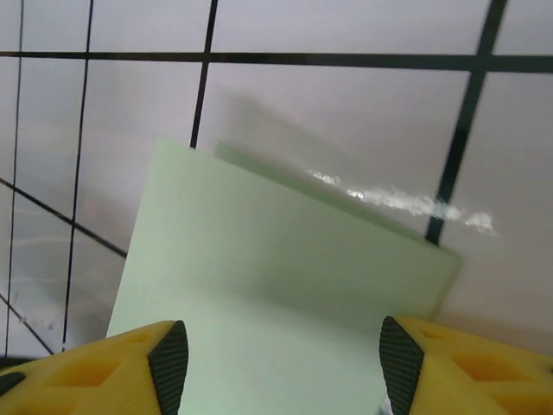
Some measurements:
Give me the direct distance from point (34, 174) to point (385, 47). I need it in centimetres. A rough figure will do. Write numbers in words.

twenty-five centimetres

Point (34, 174) is how far from the camera? I need it in centimetres. A rough figure will do. Write numbers in words.

twenty-four centimetres

Can you tell me whether point (123, 63) or point (301, 354) is closer to the camera?

point (301, 354)

